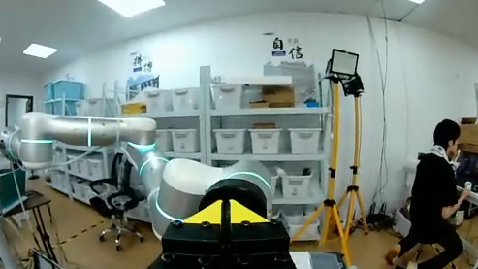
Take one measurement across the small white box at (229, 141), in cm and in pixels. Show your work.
Actual size: about 25.0 cm
Opposite edges: (216, 141), (243, 141)
Size in pixels = 243 - 216 = 27 px
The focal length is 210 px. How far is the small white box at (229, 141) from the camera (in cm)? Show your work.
Distance = focal length * actual size / size in pixels = 210 * 25.0 / 27 = 194.4 cm
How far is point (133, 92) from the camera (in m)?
2.708
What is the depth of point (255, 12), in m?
2.273
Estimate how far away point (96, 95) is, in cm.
295.5
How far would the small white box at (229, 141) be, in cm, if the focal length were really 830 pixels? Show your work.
Distance = focal length * actual size / size in pixels = 830 * 25.0 / 27 = 768.5 cm
